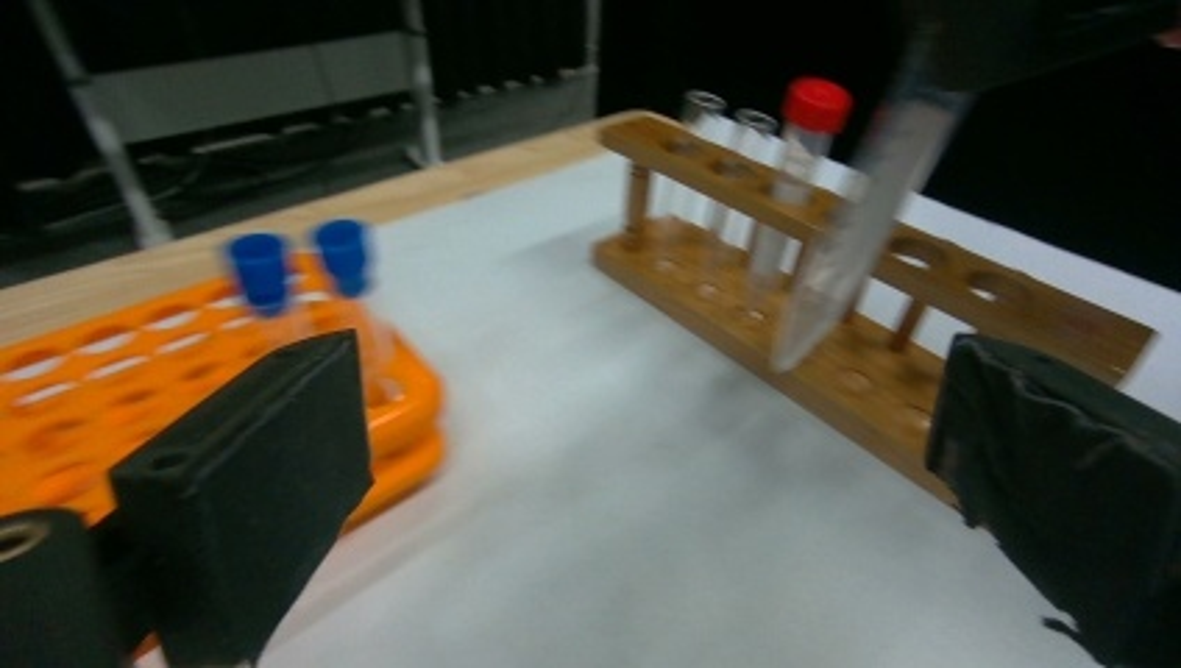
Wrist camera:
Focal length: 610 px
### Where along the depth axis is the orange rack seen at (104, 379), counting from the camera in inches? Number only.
8

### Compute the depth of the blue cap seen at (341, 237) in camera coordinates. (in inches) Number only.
7

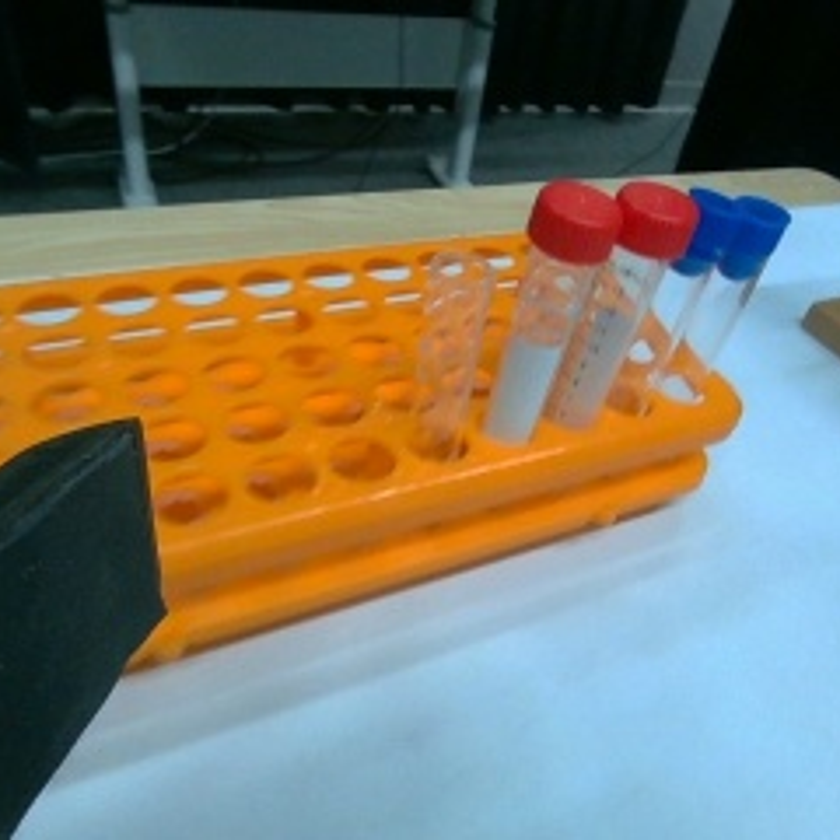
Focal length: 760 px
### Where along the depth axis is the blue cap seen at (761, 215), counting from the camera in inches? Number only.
8

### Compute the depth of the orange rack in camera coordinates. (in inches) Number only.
9

